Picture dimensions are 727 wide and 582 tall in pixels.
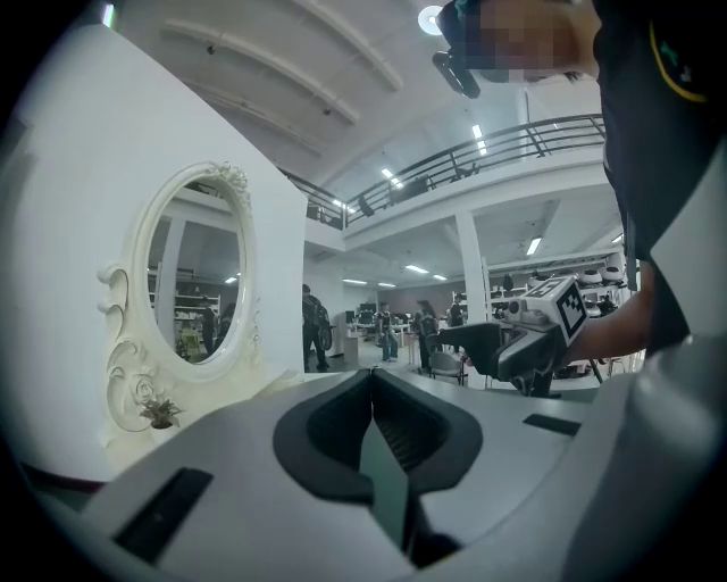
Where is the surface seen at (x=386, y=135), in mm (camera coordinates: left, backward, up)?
(-466, -3101, 3464)

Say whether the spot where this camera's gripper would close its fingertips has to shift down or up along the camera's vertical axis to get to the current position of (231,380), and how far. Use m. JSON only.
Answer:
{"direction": "down", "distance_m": 0.260}

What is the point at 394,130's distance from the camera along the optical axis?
2.995 meters

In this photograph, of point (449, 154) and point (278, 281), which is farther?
point (449, 154)

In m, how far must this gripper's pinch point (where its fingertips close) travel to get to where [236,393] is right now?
0.572

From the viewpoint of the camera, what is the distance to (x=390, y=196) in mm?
3216

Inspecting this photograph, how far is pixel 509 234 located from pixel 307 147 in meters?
5.728

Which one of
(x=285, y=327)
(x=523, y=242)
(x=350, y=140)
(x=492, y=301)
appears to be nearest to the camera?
(x=285, y=327)

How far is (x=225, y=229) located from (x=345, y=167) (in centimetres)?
418.9

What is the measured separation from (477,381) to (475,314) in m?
0.925

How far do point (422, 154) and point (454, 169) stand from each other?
1604mm

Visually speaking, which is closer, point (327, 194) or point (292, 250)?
point (292, 250)

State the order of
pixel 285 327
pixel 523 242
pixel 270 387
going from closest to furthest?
pixel 270 387 → pixel 285 327 → pixel 523 242

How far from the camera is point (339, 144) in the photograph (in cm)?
396.8

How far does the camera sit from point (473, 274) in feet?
6.696

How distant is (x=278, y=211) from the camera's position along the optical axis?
3.585 feet

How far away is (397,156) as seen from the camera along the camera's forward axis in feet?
11.728

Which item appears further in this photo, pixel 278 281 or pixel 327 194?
pixel 327 194

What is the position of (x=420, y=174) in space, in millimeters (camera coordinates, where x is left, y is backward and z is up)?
(-1052, -2862, 2204)

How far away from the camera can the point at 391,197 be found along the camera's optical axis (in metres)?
3.189

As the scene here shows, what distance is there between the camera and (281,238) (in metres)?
1.090

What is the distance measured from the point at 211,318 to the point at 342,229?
3.586m

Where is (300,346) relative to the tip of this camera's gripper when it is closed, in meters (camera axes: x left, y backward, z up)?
(0.469, -1.017, -0.349)

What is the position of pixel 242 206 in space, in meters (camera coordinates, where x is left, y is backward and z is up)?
(0.489, -0.554, 0.327)

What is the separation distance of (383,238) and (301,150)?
402.9cm

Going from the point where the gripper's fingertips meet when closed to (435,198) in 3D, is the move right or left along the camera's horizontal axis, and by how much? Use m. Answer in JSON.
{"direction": "right", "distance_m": 1.071}

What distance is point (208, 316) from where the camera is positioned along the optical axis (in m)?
0.530
